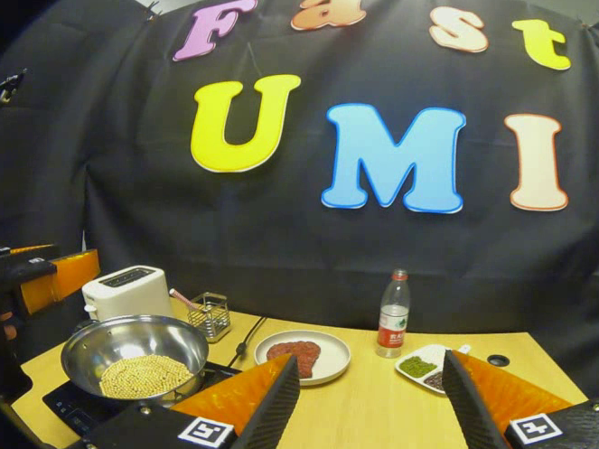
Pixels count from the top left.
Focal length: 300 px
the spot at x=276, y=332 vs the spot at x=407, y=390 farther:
The spot at x=276, y=332
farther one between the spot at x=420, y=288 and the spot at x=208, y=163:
The spot at x=208, y=163
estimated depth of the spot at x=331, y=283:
0.729 m
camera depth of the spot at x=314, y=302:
0.747 m
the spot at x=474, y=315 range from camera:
0.603 m
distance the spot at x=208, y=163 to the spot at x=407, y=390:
0.787 m
